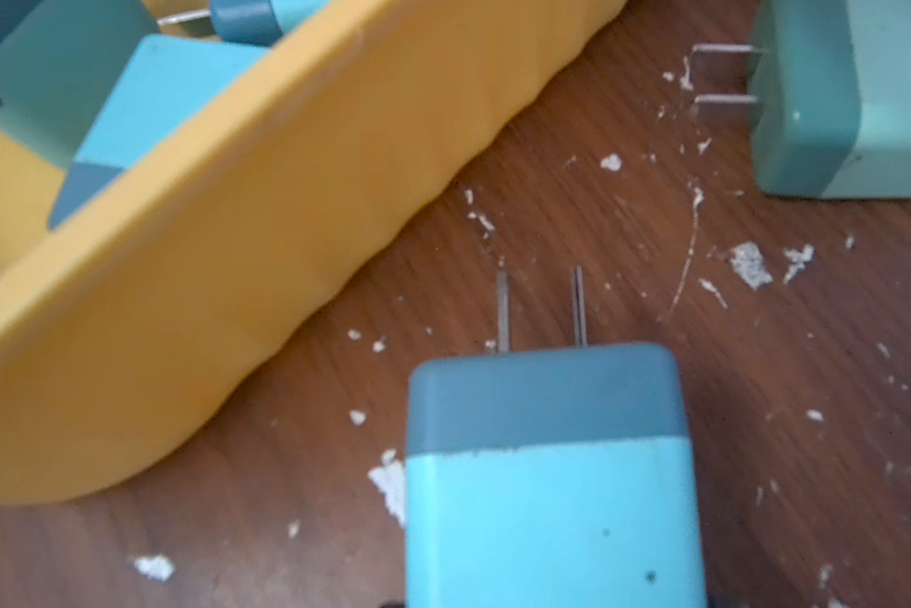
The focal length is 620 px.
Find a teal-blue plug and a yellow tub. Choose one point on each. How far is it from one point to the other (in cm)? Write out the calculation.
Teal-blue plug: at (553, 604), depth ≈ 8.1 cm
Yellow tub: at (5, 404), depth ≈ 8.4 cm
Difference across the image ≈ 7.8 cm
Depth difference = 8.4 - 8.1 = 0.3 cm
Total distance = √(difference across the image² + depth difference²) = √(7.8² + 0.3²) = 7.8 cm
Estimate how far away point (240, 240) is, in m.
0.10
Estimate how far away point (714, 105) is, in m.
0.15
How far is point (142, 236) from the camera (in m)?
0.08
